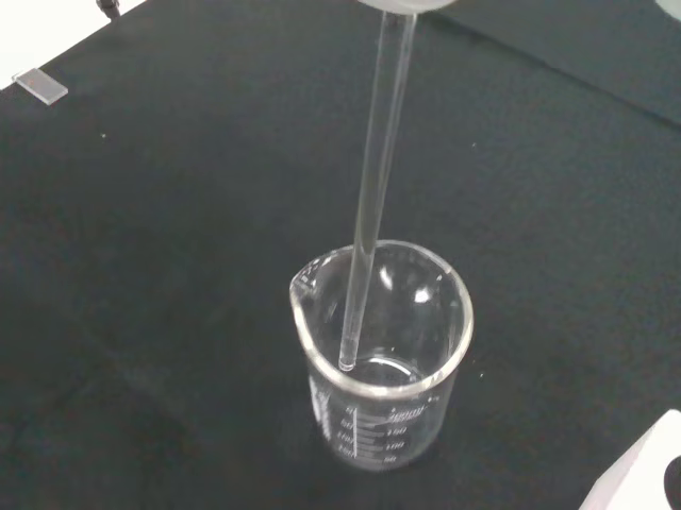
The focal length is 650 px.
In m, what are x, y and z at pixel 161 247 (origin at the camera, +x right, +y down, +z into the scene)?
(-0.110, -0.005, 0.394)

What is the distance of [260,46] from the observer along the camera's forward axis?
504 mm

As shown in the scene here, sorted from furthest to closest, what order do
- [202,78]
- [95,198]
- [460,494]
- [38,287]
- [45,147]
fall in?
[202,78] > [45,147] > [95,198] > [38,287] > [460,494]

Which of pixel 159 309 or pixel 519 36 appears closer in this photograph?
pixel 159 309

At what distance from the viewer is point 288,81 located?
0.48 metres

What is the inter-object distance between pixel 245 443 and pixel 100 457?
7.0 cm

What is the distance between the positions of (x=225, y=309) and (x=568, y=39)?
33.7 centimetres

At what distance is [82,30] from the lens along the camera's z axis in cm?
110.1

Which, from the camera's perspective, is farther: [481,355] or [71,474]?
[481,355]

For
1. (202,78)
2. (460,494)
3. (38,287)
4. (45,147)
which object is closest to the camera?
(460,494)

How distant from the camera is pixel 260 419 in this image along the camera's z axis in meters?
0.33

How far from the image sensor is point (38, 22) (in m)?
1.12

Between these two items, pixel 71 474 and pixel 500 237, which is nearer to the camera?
pixel 71 474

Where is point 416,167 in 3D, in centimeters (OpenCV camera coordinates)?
(4.8, -5.8, 42.8)

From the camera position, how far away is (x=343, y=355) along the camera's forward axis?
12.48 inches

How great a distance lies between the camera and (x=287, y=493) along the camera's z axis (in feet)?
1.01

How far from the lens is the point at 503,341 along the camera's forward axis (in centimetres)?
35.2

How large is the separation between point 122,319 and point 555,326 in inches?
9.41

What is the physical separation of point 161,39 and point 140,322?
0.840 feet

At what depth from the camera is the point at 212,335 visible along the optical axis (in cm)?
35.8

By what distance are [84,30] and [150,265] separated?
87.1 centimetres

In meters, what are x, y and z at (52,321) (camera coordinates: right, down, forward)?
(-0.162, 0.037, 0.365)

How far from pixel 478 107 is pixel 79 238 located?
0.28m
